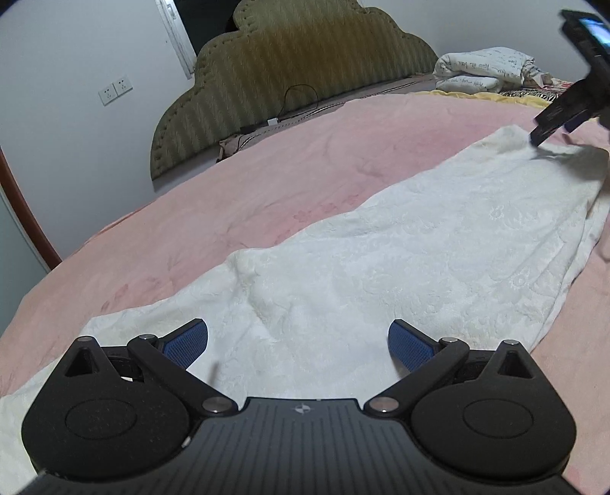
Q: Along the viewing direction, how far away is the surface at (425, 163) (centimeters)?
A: 29.4
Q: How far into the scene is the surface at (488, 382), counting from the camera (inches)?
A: 2.4
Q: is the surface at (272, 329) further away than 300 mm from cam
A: no
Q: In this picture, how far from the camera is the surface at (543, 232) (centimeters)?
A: 15.3
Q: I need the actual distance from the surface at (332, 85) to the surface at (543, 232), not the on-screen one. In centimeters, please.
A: 163.3
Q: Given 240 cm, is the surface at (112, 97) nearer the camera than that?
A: yes
